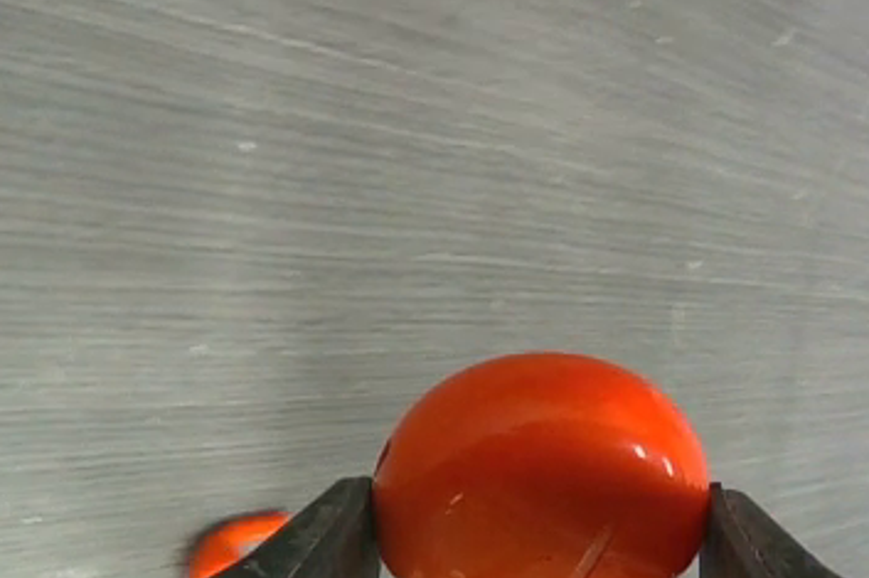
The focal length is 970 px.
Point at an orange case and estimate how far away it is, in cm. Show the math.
Pixel: (540, 493)
Opposite edges: (372, 496), (707, 496)
Size in pixels = 707 − 372 = 335 px
True size ≈ 4.7 cm
Depth = focal length × true size ÷ size in pixels = 970 × 4.7 ÷ 335 = 13.6 cm
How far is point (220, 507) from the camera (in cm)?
25.8
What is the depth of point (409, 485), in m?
0.132
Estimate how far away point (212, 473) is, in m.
0.255
